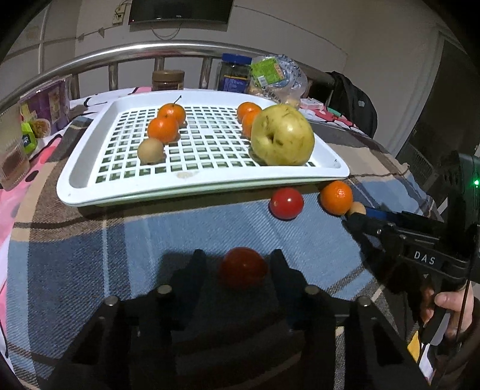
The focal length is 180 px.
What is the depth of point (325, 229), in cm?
17.3
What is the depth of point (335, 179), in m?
0.18
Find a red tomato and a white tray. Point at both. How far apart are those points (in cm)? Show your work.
Red tomato: pixel (243, 266), depth ≈ 10.5 cm
White tray: pixel (209, 186), depth ≈ 13.3 cm
Offset in the image plane ≈ 5.5 cm
Depth offset = 13.3 - 10.5 = 2.8 cm
Total distance = √(offset in the image plane² + depth offset²) = √(5.5² + 2.8²) = 6.2 cm
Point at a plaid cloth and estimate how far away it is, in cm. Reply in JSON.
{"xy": [179, 227], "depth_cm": 14.2}
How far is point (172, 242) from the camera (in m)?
0.13
